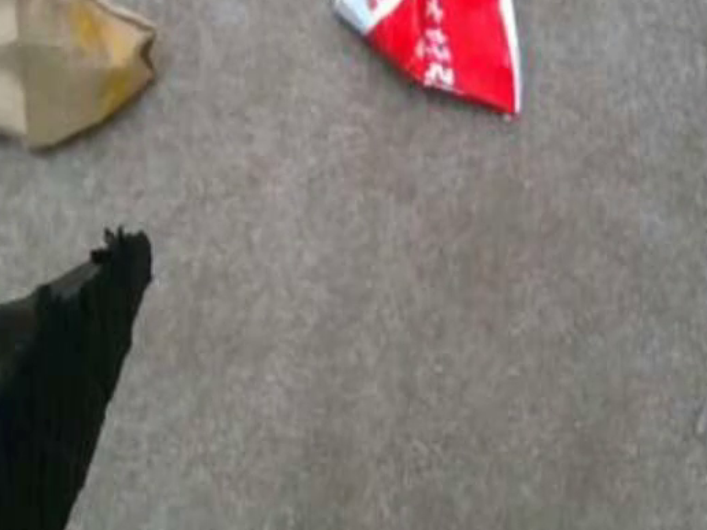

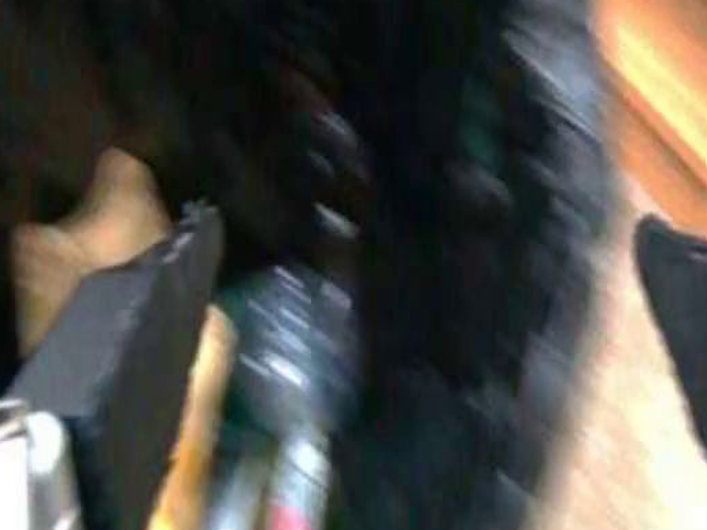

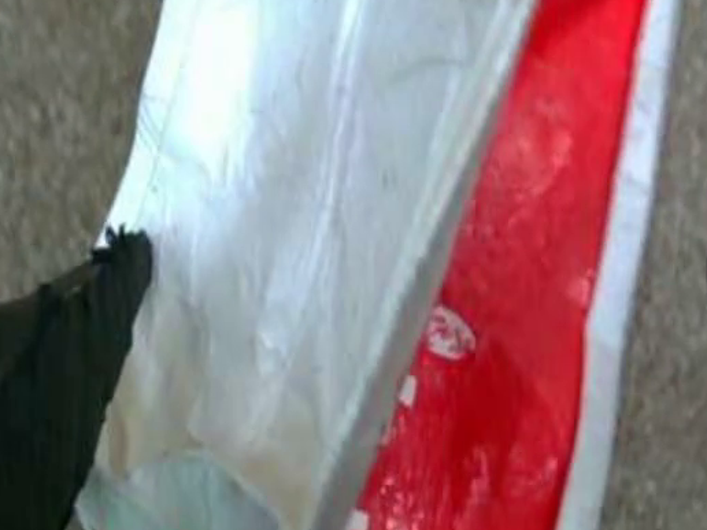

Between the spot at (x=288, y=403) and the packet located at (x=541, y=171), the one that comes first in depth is the spot at (x=288, y=403).
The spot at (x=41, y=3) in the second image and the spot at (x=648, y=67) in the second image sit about 0.457 meters from each other.
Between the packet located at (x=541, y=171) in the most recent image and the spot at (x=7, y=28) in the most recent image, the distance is 0.098 meters.
